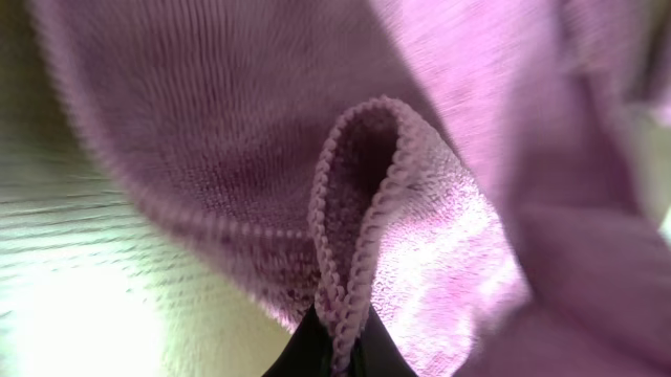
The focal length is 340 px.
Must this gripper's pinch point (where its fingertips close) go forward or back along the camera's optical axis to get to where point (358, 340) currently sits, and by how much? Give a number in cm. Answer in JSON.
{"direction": "back", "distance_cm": 2.9}

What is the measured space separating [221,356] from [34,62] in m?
0.125

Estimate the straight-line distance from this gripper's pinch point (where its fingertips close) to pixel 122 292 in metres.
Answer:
0.074

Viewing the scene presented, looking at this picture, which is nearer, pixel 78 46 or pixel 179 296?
pixel 78 46

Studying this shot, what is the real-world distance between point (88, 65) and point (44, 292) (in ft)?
0.225

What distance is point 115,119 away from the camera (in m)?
0.091

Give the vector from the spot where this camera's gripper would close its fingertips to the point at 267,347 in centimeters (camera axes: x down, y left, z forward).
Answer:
(4.2, 3.2, 6.6)

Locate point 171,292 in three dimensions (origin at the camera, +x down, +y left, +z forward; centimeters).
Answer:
(3.8, 6.1, 12.4)

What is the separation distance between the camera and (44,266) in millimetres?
98

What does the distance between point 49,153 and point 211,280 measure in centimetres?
6.7

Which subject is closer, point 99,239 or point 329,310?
point 329,310

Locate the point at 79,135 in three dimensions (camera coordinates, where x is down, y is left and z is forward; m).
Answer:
(-0.015, 0.070, 0.091)

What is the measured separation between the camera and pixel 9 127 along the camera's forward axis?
0.083 m

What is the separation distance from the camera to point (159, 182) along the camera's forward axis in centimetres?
10.0

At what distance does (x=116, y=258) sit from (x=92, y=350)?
0.116 ft

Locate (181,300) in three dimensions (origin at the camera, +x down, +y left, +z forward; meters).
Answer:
(0.042, 0.058, 0.127)

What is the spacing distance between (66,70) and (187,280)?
7.7cm

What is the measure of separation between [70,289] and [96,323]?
0.016 m

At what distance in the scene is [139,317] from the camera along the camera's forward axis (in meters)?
0.120

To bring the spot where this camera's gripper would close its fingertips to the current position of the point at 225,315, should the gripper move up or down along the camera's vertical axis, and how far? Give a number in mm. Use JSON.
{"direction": "down", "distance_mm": 19}

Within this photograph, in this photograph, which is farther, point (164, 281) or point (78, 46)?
point (164, 281)

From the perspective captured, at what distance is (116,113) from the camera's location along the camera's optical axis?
3.57 inches

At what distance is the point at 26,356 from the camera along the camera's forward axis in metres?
0.104

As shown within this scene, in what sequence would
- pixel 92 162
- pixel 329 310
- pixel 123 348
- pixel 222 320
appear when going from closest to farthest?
pixel 329 310, pixel 92 162, pixel 123 348, pixel 222 320

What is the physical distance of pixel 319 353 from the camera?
6.2cm

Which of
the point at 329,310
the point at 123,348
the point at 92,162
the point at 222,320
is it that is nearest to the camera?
the point at 329,310

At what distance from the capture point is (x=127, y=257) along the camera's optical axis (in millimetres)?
110
